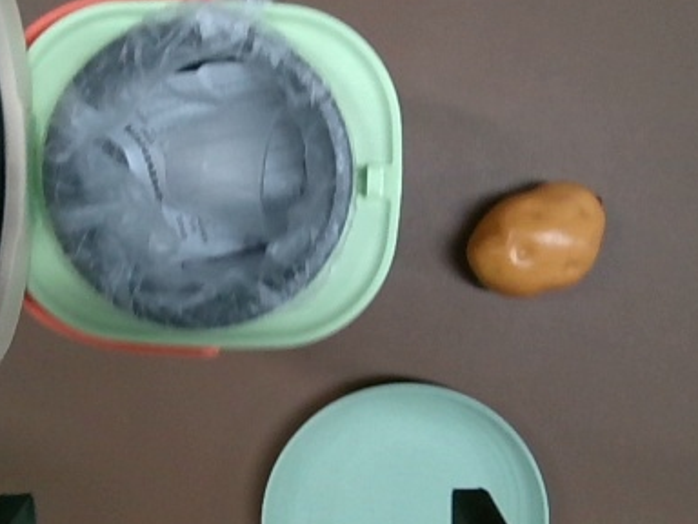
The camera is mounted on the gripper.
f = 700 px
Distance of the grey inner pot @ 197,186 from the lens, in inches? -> About 12 inches.
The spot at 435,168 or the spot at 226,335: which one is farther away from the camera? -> The spot at 435,168.
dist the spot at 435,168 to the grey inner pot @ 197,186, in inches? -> About 9 inches.
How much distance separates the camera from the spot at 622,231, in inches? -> About 20 inches.
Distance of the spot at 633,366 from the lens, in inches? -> About 20 inches.
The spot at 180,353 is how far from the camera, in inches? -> About 19 inches.
